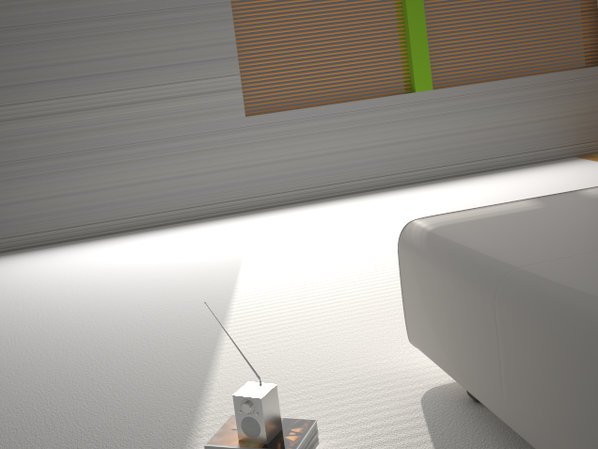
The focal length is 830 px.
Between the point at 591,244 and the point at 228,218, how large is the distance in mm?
3651

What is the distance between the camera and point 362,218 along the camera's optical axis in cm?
523

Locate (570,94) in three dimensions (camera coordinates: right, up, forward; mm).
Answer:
(2056, 985, 6316)

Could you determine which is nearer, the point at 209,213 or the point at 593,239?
the point at 593,239

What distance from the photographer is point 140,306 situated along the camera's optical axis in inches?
157

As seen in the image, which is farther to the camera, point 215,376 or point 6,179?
point 6,179

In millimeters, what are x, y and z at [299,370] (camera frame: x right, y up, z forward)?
(0, -509, 3029)

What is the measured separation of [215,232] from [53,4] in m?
1.84

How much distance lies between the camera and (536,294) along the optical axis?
2.01 metres

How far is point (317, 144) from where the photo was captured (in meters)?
5.89

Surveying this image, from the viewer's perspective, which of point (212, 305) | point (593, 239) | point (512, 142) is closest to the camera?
point (593, 239)

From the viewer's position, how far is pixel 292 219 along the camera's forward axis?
5.44 m

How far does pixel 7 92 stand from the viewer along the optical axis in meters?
5.30

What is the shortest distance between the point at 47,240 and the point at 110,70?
1211 millimetres

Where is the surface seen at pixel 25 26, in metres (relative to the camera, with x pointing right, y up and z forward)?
(-1.78, 1.28, 5.25)

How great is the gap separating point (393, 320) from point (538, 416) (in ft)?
4.51

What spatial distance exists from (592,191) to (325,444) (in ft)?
4.10

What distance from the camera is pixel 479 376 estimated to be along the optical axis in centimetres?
235

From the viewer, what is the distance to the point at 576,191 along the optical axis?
2.91 m

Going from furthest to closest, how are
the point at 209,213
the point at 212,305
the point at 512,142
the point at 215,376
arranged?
the point at 512,142 → the point at 209,213 → the point at 212,305 → the point at 215,376

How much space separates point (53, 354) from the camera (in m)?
3.48

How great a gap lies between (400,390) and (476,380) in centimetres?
45

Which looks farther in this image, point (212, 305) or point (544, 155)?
point (544, 155)
